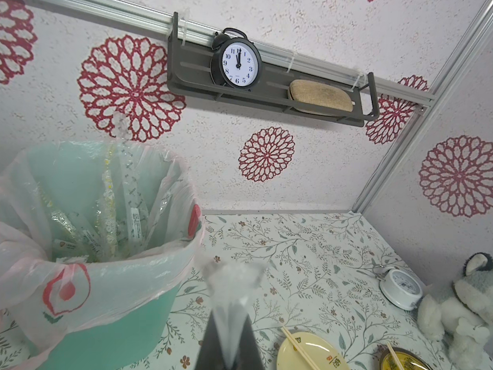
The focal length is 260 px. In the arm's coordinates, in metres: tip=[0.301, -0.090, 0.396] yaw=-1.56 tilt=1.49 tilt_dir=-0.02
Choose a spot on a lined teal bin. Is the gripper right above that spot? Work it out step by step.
Lined teal bin: pixel (104, 348)
Going straight down, the gripper lands: below the image
Offset right in the image ≈ -0.088 m
Offset up in the image ≈ 0.122 m
Image right, in the arm's axes = (cos(yaw), sin(yaw)) = (cos(-1.56), sin(-1.56)) = (0.011, -1.000)
Image up, in the arm's axes = (-sin(yaw), cos(yaw)) = (1.000, 0.011)
Move = offset right · image right + offset up · image up = -0.088 · (0.011, -1.000) + 0.122 · (1.000, 0.011) = (0.121, 0.089) m
Target = tip + move = (0.301, -0.090) + (0.121, 0.089) = (0.422, -0.001) m
Distance to move = √(0.121² + 0.089²) = 0.150 m
Lined up (within 0.02 m)? 0.150 ≥ 0.02, so no
